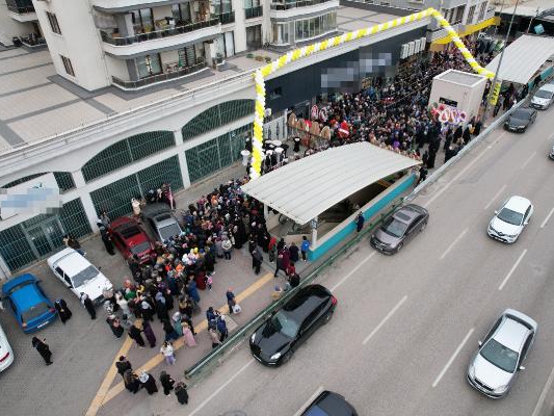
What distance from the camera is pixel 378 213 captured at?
21.8 metres

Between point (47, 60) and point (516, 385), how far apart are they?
31.6m

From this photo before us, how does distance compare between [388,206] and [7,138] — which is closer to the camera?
[7,138]

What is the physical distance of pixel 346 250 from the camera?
61.9 ft

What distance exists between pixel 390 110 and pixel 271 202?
15.7 m

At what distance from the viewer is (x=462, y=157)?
2610cm

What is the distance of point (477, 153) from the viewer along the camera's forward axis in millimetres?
26511

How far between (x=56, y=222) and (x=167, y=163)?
6422 millimetres

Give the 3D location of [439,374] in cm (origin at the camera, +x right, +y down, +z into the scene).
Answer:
(557, 574, 1371)

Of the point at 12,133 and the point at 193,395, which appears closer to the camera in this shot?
the point at 193,395

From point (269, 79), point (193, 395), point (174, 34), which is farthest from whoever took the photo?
point (269, 79)

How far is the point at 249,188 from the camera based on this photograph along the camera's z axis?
62.2 ft

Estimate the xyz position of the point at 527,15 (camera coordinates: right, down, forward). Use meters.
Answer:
(30.21, -23.25, 48.17)

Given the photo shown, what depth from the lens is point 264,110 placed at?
25.7 m

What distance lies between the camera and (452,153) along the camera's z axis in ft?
82.1

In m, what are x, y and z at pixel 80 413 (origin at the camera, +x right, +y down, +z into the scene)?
(-6.53, 6.83, 13.17)

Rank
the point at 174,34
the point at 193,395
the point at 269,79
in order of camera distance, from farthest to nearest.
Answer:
1. the point at 269,79
2. the point at 174,34
3. the point at 193,395

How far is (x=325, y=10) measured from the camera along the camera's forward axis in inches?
1150

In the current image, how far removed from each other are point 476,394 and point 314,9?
25732mm

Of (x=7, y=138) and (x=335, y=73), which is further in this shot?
(x=335, y=73)

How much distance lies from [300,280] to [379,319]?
3.67 meters

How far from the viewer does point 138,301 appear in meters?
15.3

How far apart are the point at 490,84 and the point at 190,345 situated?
102 feet
